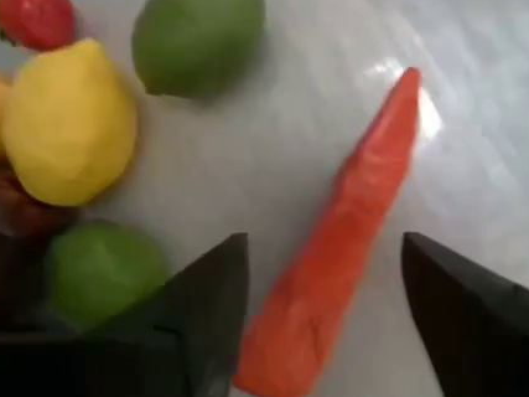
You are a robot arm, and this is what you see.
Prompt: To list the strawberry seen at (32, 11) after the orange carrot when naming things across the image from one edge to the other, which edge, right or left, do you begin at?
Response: right

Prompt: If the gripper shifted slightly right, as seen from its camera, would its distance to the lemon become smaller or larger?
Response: larger

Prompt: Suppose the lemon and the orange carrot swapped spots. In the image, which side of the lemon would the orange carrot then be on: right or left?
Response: left

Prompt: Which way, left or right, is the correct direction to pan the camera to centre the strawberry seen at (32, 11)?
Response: left

